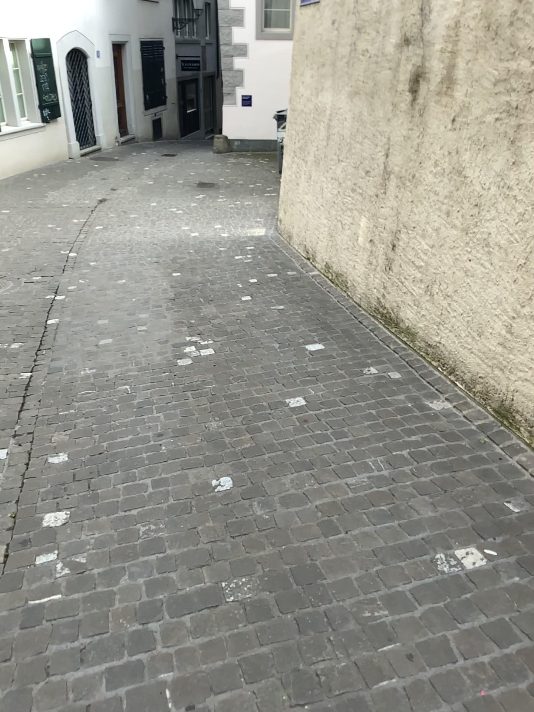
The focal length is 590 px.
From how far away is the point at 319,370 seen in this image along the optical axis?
145 inches

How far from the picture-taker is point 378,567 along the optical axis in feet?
6.76

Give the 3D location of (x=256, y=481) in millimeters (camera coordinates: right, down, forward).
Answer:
(-44, 586, 2602)

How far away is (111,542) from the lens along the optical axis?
225 cm

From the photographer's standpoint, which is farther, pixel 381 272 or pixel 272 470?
pixel 381 272

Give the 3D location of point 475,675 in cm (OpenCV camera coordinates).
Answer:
(59, 91, 165)

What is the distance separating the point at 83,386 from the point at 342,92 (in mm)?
3205

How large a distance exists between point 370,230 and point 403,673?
334 cm

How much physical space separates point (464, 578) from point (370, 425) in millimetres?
1108

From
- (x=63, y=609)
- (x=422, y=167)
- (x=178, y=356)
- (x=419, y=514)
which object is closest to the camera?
(x=63, y=609)

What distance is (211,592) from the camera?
1986mm

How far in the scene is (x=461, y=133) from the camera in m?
3.10

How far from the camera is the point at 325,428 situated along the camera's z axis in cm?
302

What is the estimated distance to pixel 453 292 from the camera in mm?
3301

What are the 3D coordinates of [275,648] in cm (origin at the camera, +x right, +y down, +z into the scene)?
(3, 90, 176)

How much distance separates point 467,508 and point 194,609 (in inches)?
44.6

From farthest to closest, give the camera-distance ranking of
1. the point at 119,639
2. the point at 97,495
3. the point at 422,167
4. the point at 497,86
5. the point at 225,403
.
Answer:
1. the point at 422,167
2. the point at 225,403
3. the point at 497,86
4. the point at 97,495
5. the point at 119,639

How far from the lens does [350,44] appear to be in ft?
15.3

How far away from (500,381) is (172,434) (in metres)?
1.66

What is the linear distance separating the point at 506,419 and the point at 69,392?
2.48m

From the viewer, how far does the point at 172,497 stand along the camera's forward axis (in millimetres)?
2508

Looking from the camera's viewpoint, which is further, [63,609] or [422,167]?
[422,167]

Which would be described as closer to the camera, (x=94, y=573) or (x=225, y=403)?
(x=94, y=573)
